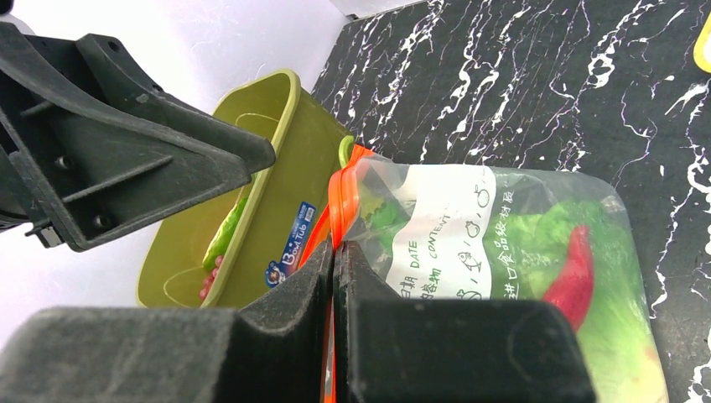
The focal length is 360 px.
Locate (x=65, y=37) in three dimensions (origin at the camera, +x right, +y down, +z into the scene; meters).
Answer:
(-0.448, -0.259, 0.554)

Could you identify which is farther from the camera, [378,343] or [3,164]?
[3,164]

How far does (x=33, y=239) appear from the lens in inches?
22.73

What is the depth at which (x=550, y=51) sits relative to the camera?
430 mm

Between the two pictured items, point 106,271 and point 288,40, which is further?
point 288,40

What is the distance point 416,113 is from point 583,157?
249 mm

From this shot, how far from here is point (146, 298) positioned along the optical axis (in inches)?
21.48

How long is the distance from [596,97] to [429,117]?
0.685 feet

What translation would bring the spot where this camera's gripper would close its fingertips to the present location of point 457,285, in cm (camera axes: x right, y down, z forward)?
(5.4, 1.9, 1.5)

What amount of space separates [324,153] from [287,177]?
0.078m

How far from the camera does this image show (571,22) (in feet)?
1.405

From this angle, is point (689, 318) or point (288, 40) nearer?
point (689, 318)

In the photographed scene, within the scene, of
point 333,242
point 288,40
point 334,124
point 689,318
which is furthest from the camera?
point 288,40

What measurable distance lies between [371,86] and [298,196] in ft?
0.935

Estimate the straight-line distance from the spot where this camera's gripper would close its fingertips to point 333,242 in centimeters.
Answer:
1.5

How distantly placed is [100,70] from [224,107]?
47.4 centimetres

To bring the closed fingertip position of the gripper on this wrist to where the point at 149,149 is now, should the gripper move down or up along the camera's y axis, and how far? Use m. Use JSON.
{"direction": "up", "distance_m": 0.042}

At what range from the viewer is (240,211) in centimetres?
63.5

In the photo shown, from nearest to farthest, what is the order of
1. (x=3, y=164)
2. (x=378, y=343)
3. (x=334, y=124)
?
(x=378, y=343), (x=3, y=164), (x=334, y=124)

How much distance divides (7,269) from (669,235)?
0.850m

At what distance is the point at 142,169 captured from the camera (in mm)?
162

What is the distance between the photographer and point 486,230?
7.14 inches

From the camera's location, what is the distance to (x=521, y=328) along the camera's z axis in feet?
0.105

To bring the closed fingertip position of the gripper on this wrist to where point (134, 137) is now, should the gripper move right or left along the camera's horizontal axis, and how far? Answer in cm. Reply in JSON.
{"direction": "left", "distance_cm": 9.1}

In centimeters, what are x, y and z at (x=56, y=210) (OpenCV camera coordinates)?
(-13.3, 0.2, 15.9)

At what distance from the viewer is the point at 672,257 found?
0.925 ft

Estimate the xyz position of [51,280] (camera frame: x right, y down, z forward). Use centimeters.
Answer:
(-51.0, 12.5, 60.2)
